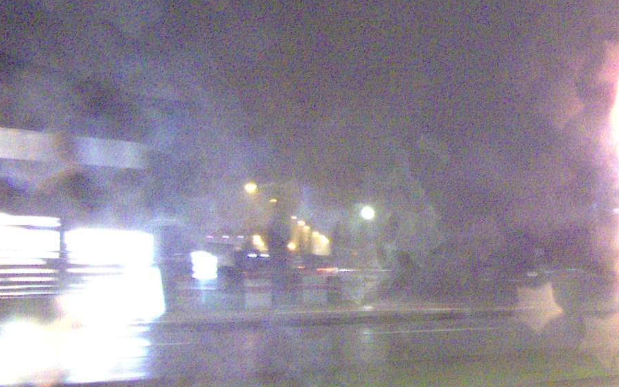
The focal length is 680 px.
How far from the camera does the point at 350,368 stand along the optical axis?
24.7 feet

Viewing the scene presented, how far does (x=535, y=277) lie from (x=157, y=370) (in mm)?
48259

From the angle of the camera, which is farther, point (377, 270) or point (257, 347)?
point (377, 270)

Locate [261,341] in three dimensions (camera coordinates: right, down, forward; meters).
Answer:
(-0.70, 2.19, 10.54)

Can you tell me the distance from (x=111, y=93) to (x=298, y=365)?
21.5m

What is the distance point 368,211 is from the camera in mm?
30915

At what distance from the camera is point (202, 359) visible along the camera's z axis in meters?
8.87

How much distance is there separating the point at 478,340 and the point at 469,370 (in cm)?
319

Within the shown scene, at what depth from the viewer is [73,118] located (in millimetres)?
26480

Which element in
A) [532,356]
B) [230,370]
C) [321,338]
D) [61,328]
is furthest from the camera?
[61,328]

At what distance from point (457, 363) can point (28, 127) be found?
21699 millimetres

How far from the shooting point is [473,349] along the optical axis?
8.56 meters

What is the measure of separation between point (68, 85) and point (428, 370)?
2211cm

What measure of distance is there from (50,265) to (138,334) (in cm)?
659

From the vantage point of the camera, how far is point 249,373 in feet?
23.7

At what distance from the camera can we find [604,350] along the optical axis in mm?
8415

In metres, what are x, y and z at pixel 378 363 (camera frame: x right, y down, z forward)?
(0.81, 1.92, 7.86)

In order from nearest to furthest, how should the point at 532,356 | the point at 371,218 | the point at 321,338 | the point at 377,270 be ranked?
the point at 532,356, the point at 321,338, the point at 377,270, the point at 371,218

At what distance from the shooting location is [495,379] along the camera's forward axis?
7.12 m

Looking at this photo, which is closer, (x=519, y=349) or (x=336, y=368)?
(x=336, y=368)

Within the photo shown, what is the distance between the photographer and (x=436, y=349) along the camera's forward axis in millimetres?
8496

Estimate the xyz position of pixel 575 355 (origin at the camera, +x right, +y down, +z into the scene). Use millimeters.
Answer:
(3388, 1976, 8167)
